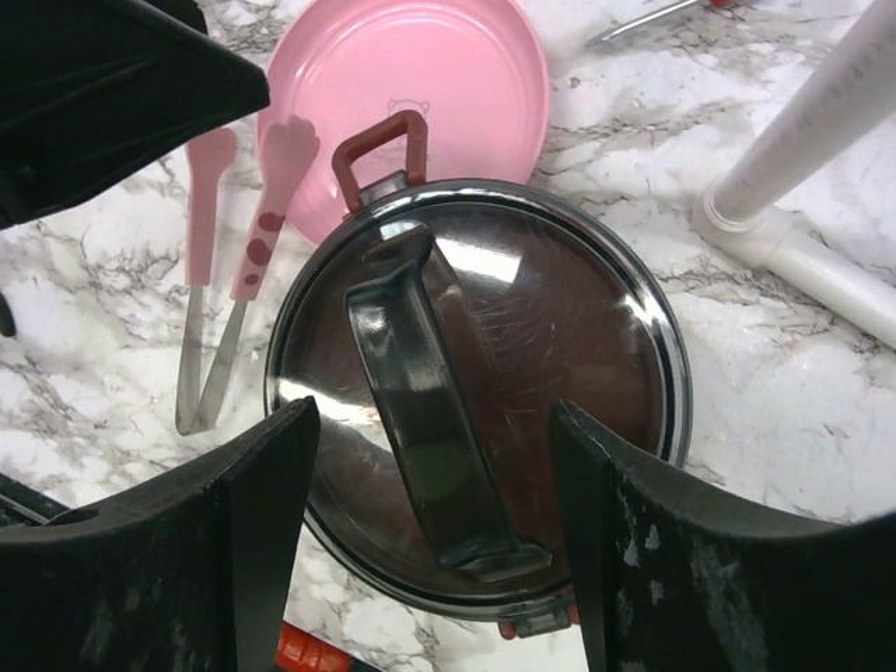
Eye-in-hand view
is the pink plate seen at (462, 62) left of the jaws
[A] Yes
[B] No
[B]
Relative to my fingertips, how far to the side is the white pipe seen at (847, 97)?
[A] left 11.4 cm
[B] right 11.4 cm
[B]
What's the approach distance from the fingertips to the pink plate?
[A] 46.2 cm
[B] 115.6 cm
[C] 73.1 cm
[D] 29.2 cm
[D]
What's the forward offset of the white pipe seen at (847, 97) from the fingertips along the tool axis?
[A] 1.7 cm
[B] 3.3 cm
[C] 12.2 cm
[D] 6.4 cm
[D]
